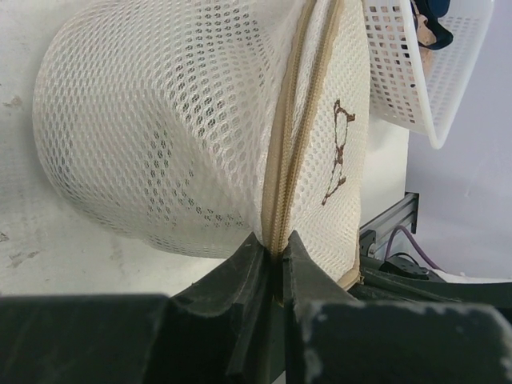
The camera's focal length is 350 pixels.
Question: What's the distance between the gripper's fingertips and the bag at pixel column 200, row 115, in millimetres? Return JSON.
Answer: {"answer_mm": 60}

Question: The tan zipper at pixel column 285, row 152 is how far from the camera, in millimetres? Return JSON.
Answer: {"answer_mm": 126}

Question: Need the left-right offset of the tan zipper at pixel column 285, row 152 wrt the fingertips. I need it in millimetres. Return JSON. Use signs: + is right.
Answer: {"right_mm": 3}

